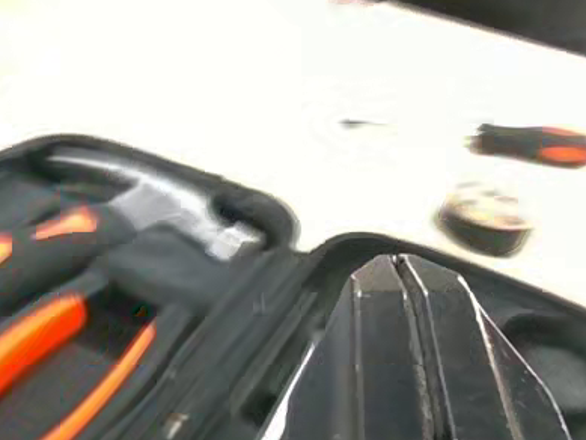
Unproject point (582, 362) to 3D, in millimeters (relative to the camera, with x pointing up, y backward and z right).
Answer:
(-53, -207, 107)

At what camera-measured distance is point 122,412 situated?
0.17 meters

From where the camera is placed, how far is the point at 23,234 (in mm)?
231

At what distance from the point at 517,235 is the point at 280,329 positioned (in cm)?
13.1

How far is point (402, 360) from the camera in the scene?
6.4cm

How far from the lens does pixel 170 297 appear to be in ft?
0.71

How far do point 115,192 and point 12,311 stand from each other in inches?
3.05

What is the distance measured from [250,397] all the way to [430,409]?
0.431ft

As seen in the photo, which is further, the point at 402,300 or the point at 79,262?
the point at 79,262

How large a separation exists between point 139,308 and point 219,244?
0.04 metres

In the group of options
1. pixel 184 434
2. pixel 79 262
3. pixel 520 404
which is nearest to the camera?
pixel 520 404

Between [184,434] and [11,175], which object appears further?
[11,175]

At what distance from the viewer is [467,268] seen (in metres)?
0.23

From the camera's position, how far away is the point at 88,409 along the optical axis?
6.71 inches

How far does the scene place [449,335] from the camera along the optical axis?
0.219 ft

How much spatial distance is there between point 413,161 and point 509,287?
120 millimetres

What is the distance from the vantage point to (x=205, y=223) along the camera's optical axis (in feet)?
0.82

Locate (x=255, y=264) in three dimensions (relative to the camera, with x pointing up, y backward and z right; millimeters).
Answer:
(-17, -232, -14)

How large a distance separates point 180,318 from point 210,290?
18mm

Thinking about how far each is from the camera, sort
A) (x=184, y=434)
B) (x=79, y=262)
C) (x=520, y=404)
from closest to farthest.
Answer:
(x=520, y=404)
(x=184, y=434)
(x=79, y=262)

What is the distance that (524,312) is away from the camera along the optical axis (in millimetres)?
211

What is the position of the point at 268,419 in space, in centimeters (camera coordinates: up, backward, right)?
(-6.1, -17.9, -0.7)
